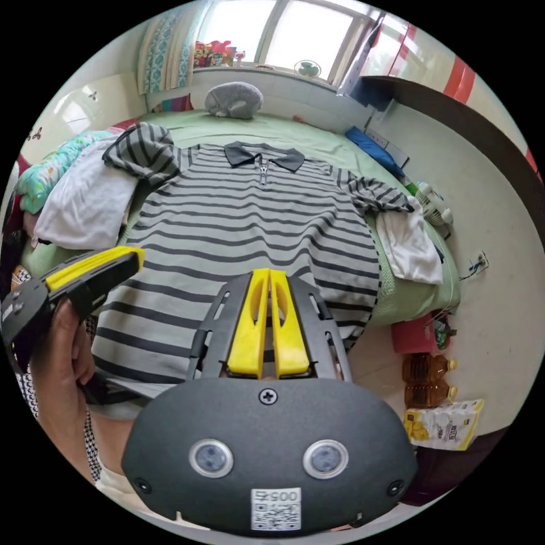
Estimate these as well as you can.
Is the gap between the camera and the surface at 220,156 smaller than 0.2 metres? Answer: no
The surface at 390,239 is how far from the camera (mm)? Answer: around 334 millimetres
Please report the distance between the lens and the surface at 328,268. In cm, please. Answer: around 26.0 centimetres
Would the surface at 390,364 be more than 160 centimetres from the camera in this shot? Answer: no
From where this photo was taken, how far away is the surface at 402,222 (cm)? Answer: around 34.0 centimetres
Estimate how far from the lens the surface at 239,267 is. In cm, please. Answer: around 24.7 centimetres
